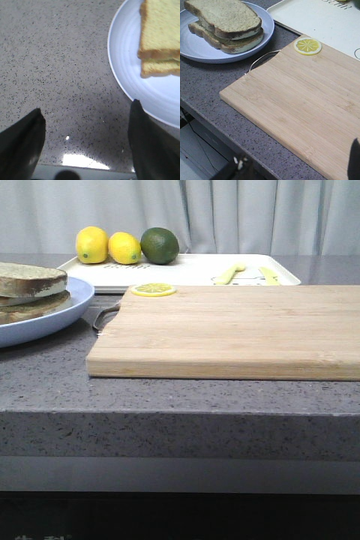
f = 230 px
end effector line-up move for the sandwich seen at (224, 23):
142mm left, 63mm up
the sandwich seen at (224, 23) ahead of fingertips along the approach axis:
375mm
